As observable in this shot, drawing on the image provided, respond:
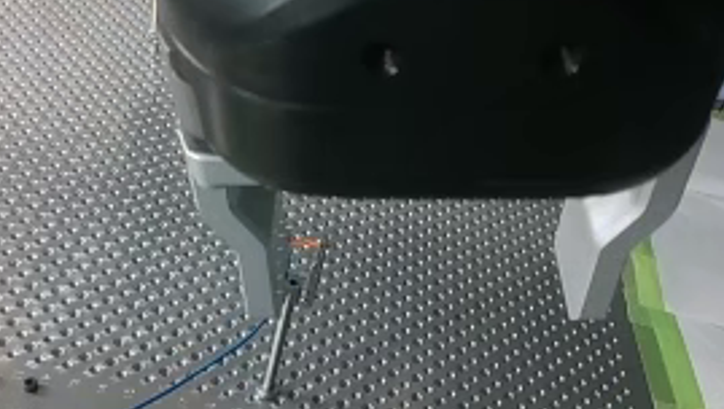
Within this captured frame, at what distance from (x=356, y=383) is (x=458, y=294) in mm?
155

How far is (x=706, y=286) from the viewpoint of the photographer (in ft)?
2.808

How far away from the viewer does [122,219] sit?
2.411 feet

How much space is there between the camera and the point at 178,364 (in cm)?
62.8

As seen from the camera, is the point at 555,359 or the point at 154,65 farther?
the point at 154,65

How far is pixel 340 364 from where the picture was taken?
0.664m

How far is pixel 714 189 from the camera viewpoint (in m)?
1.012

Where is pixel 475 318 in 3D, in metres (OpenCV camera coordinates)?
(0.103, 0.104, 0.739)

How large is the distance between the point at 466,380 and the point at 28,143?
0.466 m

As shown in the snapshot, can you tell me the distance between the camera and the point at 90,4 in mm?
998

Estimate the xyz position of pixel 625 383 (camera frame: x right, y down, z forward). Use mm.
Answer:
(235, 159, 720)

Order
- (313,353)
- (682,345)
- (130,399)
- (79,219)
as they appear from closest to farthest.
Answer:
(130,399), (313,353), (79,219), (682,345)

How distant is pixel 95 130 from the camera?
821mm

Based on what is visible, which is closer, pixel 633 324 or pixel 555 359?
pixel 555 359

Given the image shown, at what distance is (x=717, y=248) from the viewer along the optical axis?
91.3 centimetres

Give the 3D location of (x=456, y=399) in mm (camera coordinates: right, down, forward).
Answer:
(78, 160, 663)

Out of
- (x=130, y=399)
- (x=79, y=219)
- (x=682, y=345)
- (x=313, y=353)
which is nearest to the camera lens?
(x=130, y=399)

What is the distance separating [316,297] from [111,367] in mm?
185

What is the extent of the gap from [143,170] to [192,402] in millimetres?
273

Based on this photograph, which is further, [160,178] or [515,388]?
[160,178]

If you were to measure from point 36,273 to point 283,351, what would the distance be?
0.211 meters

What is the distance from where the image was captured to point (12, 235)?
0.691 m

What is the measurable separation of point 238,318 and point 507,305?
0.837ft
